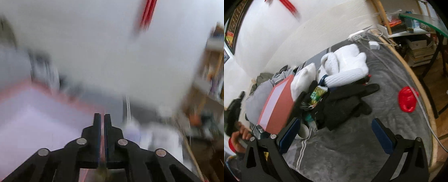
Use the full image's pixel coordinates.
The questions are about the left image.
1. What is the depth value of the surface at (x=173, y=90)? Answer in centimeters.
Around 84.0 centimeters
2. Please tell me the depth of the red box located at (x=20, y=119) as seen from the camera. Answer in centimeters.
Around 35.2 centimeters
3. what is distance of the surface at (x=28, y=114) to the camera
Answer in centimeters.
Around 39.2 centimeters
